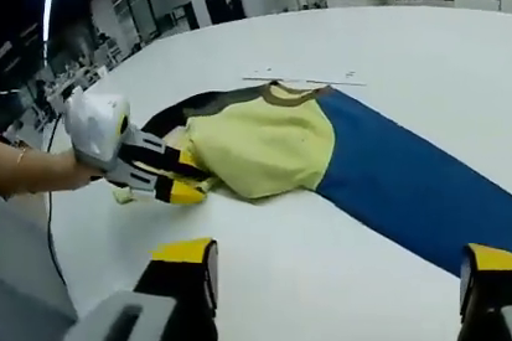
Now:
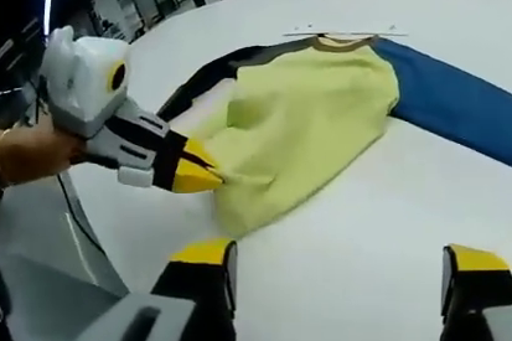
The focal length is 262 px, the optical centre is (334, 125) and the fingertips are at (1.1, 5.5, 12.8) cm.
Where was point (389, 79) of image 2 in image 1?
[326, 144]
